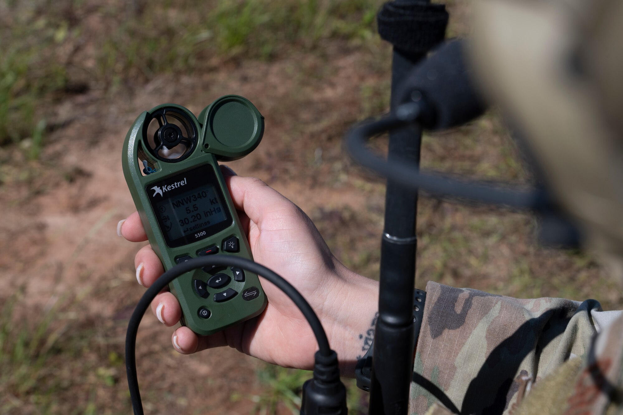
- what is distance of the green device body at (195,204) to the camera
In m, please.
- approximately 0.409 m
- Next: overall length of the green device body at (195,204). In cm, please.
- approximately 12.0 cm
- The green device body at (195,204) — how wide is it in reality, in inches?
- approximately 1.9 in
